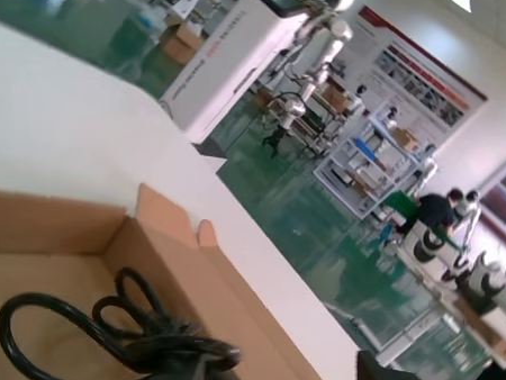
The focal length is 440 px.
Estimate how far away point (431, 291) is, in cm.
166.4
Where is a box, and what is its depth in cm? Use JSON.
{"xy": [180, 43], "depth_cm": 533.6}
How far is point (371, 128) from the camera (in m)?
5.892
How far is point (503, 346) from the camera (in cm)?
150.5
